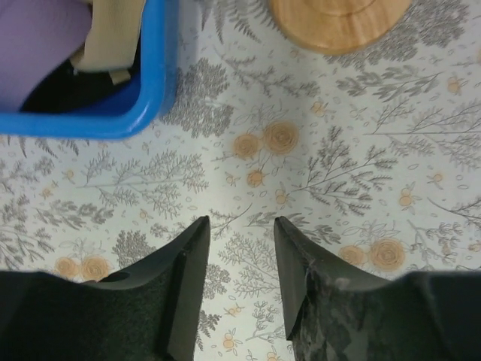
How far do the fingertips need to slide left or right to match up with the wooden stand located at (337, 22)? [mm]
97 right
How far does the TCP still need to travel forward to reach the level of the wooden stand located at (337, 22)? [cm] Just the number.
23.7
